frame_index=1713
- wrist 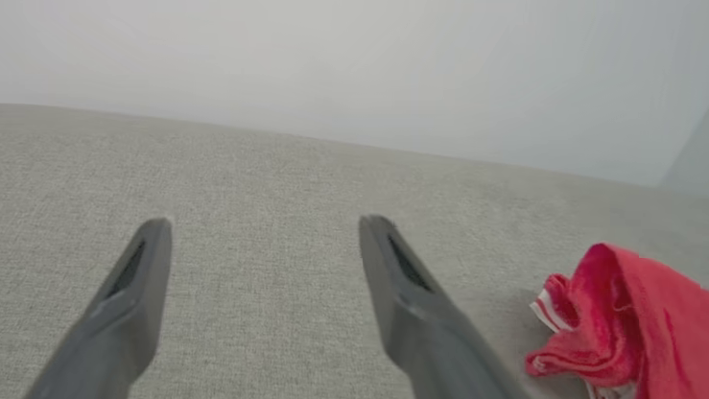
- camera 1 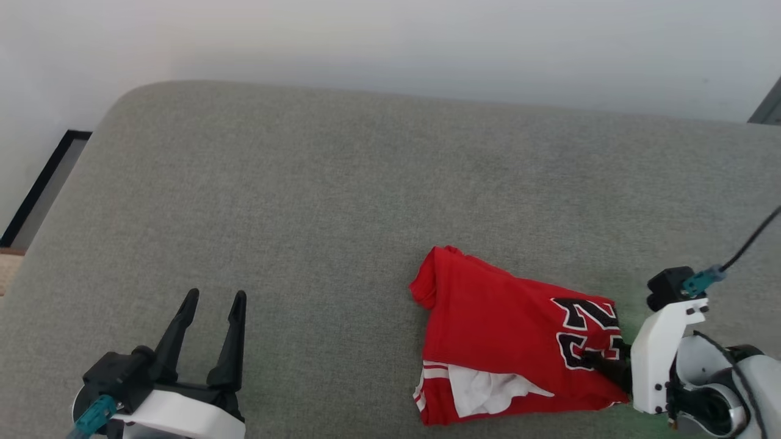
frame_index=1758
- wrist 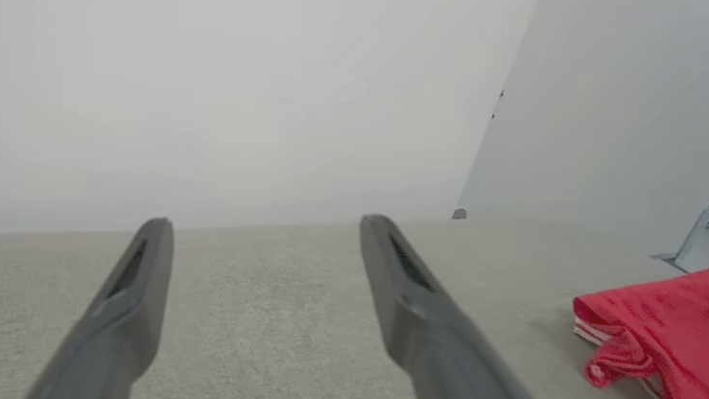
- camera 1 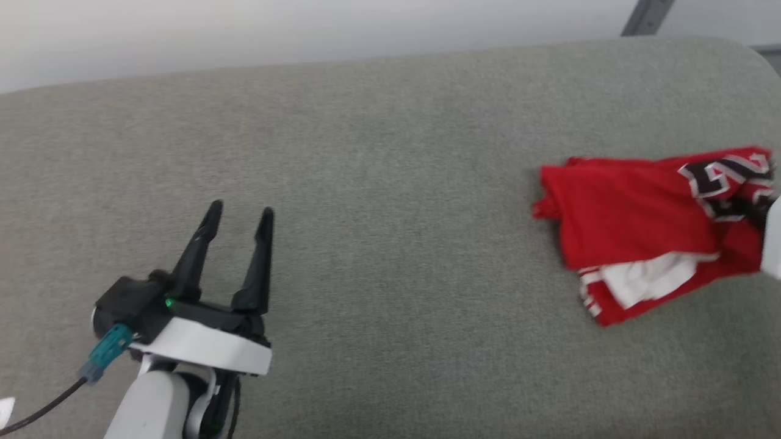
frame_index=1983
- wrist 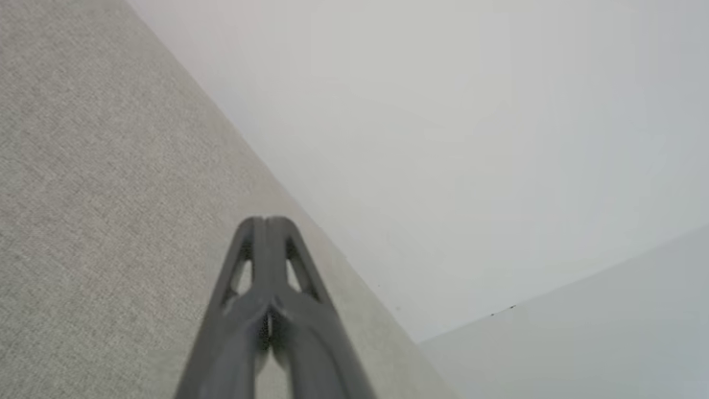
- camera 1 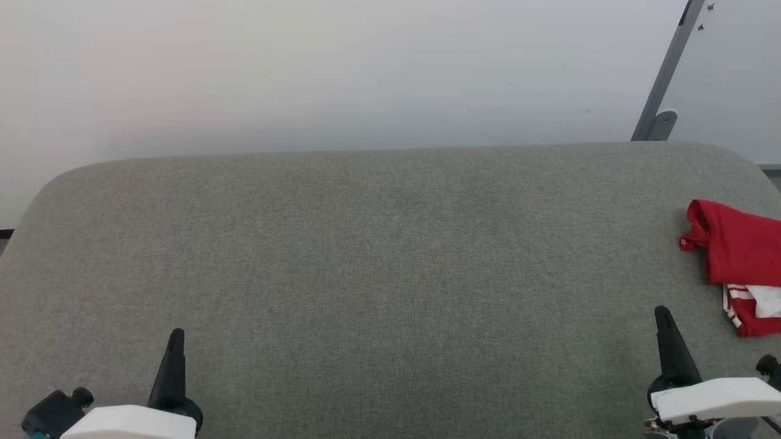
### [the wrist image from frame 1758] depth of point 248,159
0.585 meters.

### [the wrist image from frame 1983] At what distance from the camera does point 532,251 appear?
0.784 meters.

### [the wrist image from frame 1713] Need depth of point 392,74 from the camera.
0.653 meters.

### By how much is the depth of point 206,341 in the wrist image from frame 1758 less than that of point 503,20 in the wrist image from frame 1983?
0.318 meters.

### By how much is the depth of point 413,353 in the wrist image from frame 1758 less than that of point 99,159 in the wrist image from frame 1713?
0.271 meters.

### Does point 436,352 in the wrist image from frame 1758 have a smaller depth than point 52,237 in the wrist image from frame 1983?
Yes.

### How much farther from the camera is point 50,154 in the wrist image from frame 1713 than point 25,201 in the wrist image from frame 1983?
0.156 meters.

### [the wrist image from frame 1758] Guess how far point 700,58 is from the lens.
1.190 meters.

